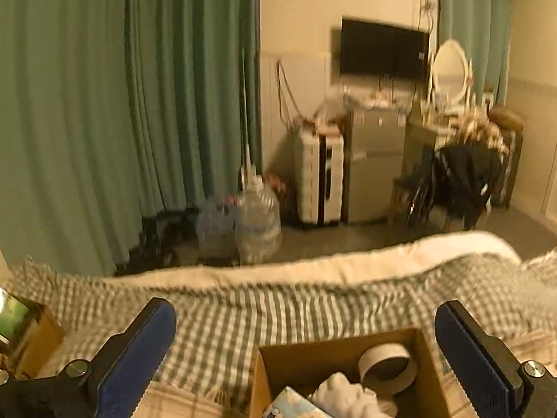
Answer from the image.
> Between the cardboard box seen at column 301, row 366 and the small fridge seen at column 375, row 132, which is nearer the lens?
cardboard box
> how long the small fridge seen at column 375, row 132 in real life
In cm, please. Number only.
77.5
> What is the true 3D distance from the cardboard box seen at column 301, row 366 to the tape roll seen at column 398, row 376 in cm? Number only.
14.5
